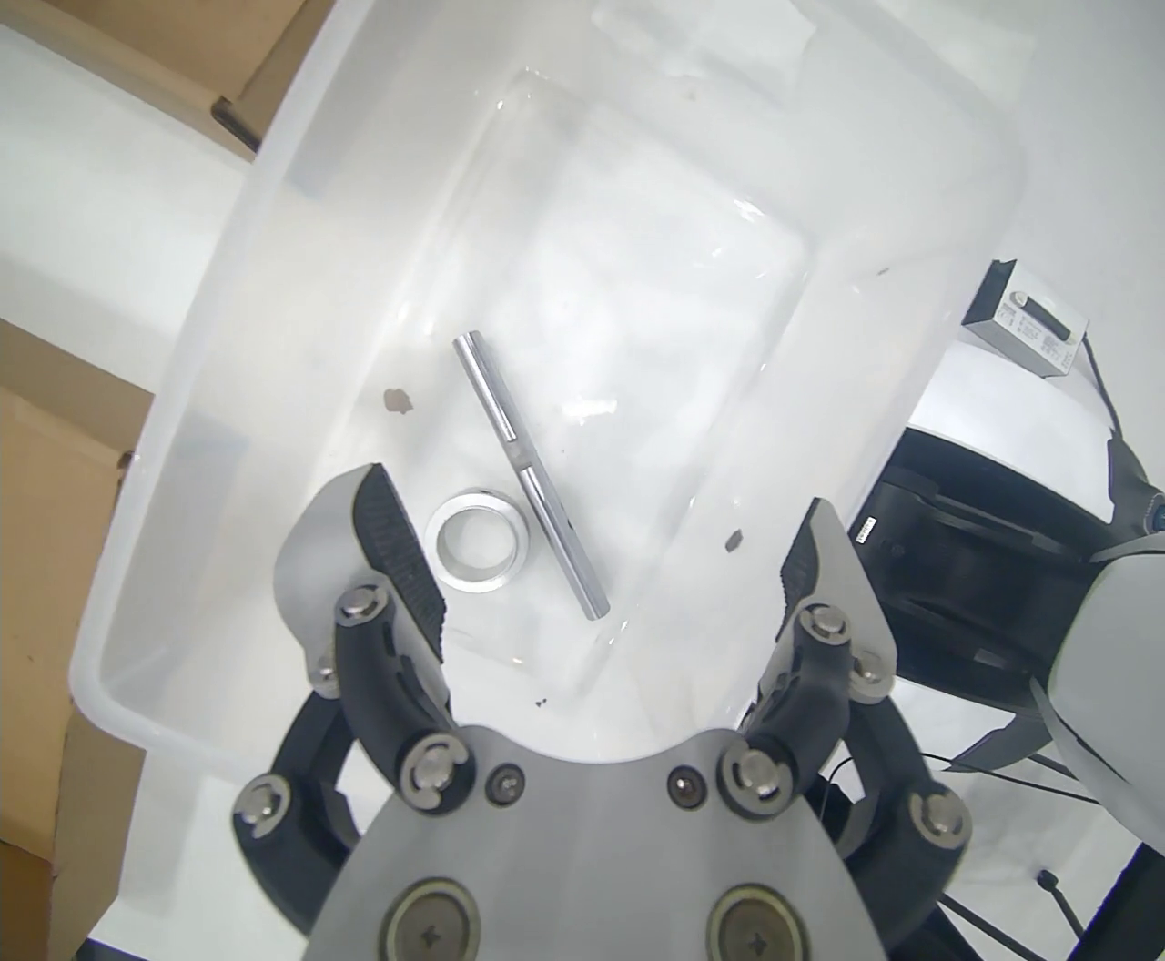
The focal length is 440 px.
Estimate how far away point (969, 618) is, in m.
0.624
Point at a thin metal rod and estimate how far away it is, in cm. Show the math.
Pixel: (530, 474)
Edges: (465, 334), (599, 618)
Size in the image = √((599 − 465)² + (618 − 334)²) = 314 px
Real size ≈ 15.7 cm
Depth = focal length × real size ÷ size in the image = 440 × 15.7 ÷ 314 = 22.0 cm
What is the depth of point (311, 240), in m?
0.151
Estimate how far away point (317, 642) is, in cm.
9.0
